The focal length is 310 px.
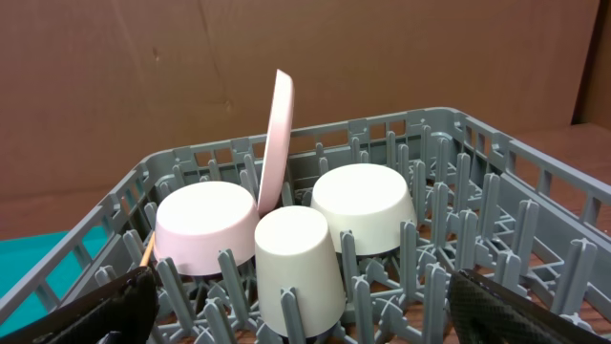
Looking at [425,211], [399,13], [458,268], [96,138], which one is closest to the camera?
[458,268]

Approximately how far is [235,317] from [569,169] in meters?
0.330

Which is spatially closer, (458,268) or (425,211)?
(458,268)

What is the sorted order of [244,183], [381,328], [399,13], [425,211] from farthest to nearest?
[399,13] > [244,183] > [425,211] > [381,328]

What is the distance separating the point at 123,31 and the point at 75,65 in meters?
0.116

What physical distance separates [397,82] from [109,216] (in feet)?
1.620

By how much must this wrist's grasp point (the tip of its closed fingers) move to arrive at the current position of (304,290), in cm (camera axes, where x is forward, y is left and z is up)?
(12.3, -0.1, -4.9)

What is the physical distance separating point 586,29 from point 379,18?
351mm

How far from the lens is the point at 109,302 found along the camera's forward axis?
0.072 meters

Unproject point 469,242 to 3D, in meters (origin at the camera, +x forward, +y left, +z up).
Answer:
(0.264, -0.143, -0.061)

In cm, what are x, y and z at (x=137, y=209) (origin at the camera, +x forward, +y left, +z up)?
(41.7, 22.3, -5.3)

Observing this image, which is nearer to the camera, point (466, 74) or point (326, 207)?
point (326, 207)

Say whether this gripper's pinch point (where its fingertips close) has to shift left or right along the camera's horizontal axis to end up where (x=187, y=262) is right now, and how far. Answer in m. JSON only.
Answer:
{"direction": "left", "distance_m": 0.107}

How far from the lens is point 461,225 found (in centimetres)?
26.2

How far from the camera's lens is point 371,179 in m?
0.324

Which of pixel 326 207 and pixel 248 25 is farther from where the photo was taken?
pixel 248 25

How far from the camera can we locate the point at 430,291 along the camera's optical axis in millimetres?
213

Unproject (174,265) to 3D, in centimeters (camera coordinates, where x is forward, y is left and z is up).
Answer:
(26.4, 11.0, -8.1)

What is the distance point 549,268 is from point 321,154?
31.2 cm

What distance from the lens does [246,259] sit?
0.298 metres

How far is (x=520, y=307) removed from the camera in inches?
2.65

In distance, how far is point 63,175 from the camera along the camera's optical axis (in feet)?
2.136

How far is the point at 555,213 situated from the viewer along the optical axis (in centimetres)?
28.7

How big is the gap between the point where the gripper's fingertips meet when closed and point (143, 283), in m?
0.046

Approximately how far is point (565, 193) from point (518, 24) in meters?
0.297

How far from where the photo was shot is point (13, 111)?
1.936 feet

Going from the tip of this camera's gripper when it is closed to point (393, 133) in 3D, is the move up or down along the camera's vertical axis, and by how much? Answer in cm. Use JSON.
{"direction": "up", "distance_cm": 9.0}
